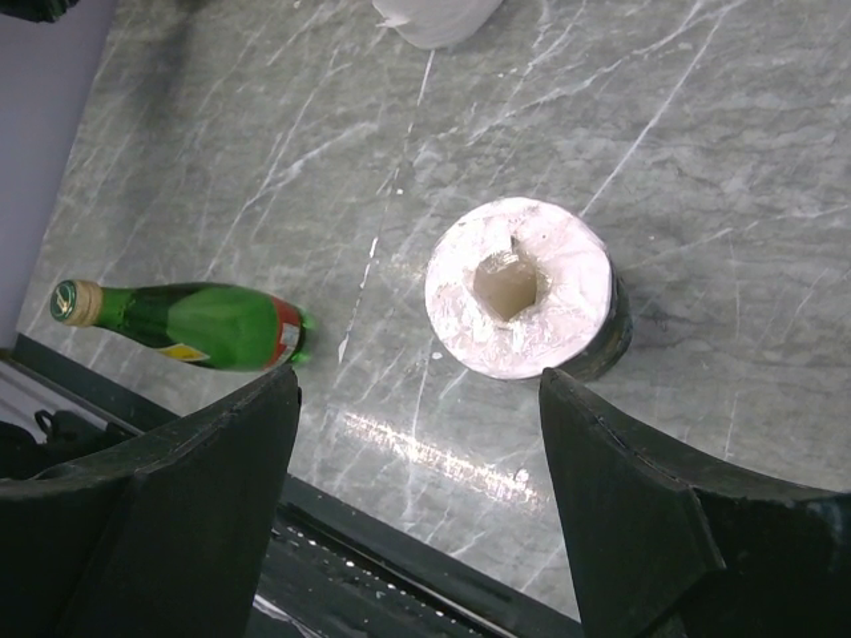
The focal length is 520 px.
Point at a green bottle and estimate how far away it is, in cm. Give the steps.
Location: (217, 326)
Edge pixels: (50, 310), (304, 334)
Apparent size = sqrt((304 - 50)^2 + (334 - 310)^2) = 255 px
Real size: about 18.5 cm
Depth = focal length * real size / apparent size = 520 * 18.5 / 255 = 37.7 cm
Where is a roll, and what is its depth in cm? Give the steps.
Location: (527, 298)
Edge pixels: (527, 198), (527, 378)
Apparent size = 378 - 198 = 180 px
Real size: about 9.4 cm
Depth = focal length * real size / apparent size = 520 * 9.4 / 180 = 27.2 cm
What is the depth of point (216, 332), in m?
0.372
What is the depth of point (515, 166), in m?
0.396
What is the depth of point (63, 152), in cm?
68.5
